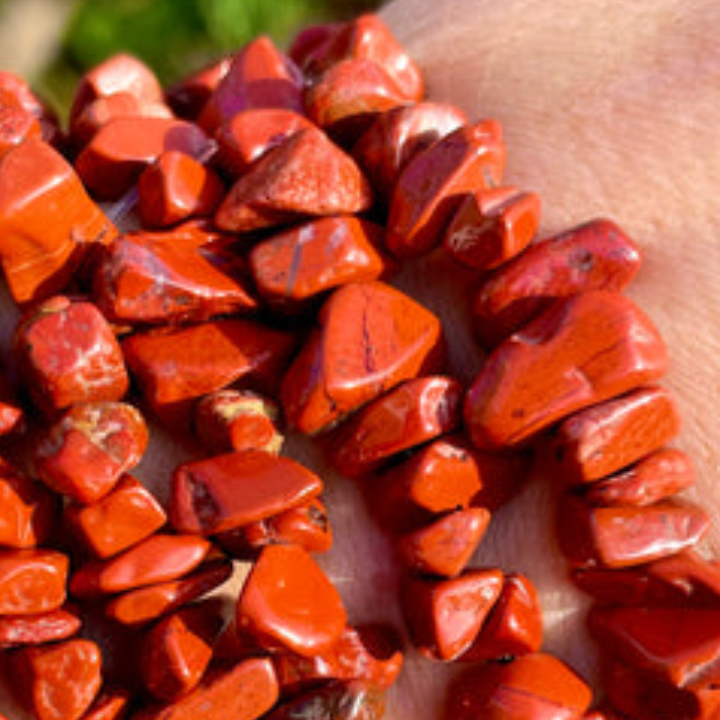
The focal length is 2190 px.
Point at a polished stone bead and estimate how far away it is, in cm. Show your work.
Position in the image: (561, 367)
Opposite edges: (467, 422), (648, 322)
Apparent span = sqrt((648 - 467)^2 + (422 - 322)^2) = 207 px
True span ≈ 1.4 cm
Depth = focal length * true span / apparent span = 2190 * 1.4 / 207 = 14.8 cm
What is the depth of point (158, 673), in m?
0.152
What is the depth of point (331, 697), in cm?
15.4
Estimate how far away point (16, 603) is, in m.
0.150
